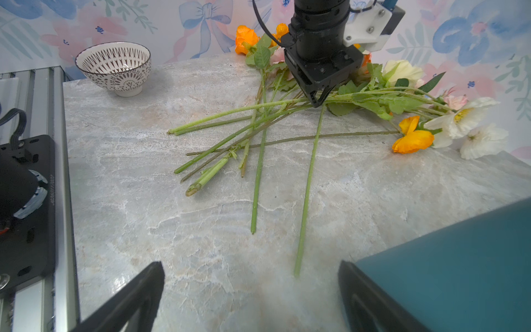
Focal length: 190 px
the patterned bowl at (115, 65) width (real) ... 11.6 cm
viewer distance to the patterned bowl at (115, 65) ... 36.2 cm
